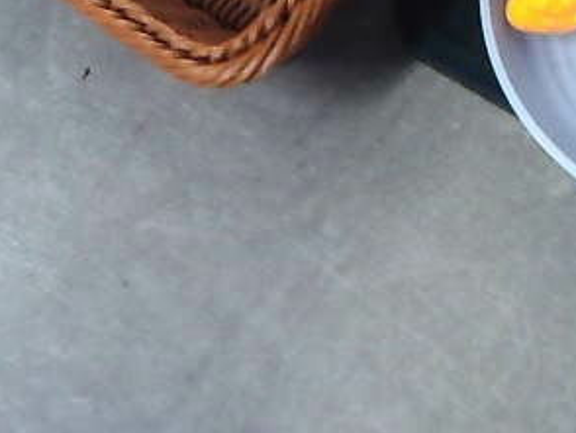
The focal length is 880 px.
Checking: how far is the point at column 238, row 10 from my camera right now?
Answer: roughly 382 mm
Which is the more faraway one, the point at column 553, row 375 or the point at column 40, row 341?
Answer: the point at column 40, row 341
Tell me the distance between the camera and the point at column 91, row 0.
Answer: roughly 351 mm
I need to know if the point at column 200, row 416 is closer than 170 mm to the camera. Reply YES or NO.
Answer: NO
Next, the distance between the point at column 91, row 0 and the point at column 238, row 10.
Answer: roughly 64 mm
